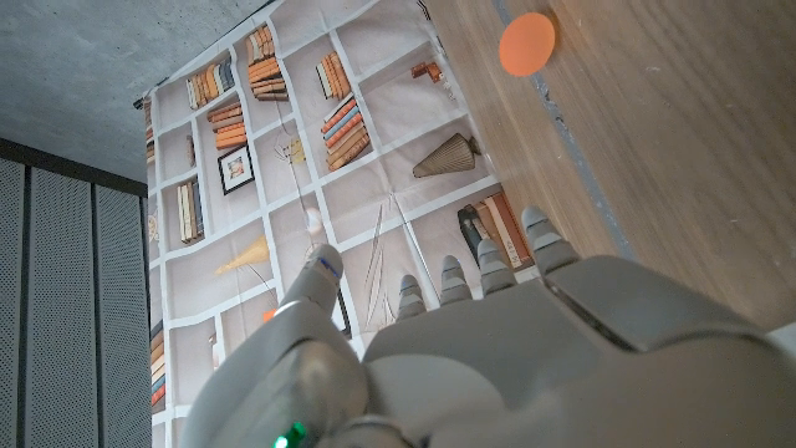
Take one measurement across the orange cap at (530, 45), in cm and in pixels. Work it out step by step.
Actual span ~ 4.1 cm
Edges: (503, 36), (551, 52)
Apparent span = sqrt((551 - 503)**2 + (52 - 36)**2) = 51 px
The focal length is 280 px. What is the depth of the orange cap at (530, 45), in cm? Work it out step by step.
Distance from the camera = focal length * actual span / apparent span = 280 * 4.1 / 51 = 22.5 cm
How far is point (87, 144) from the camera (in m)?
1.078
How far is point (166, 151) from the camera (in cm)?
76.1
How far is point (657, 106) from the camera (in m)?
0.155
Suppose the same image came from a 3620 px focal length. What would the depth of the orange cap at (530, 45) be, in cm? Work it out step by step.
Distance from the camera = focal length * actual span / apparent span = 3620 * 4.1 / 51 = 291.0 cm
